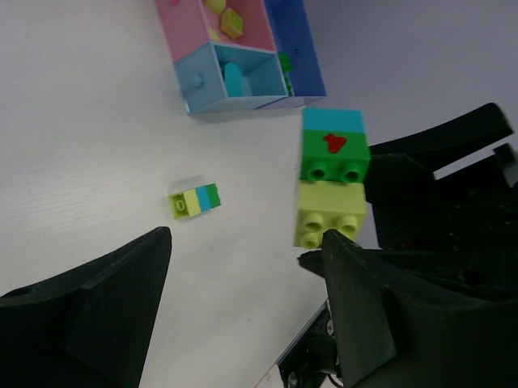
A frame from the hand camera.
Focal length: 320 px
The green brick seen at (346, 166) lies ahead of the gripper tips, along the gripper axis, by 2 centimeters.
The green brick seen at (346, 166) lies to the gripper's right.
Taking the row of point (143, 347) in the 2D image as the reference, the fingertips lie above it.
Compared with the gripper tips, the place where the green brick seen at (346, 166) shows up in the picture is higher.
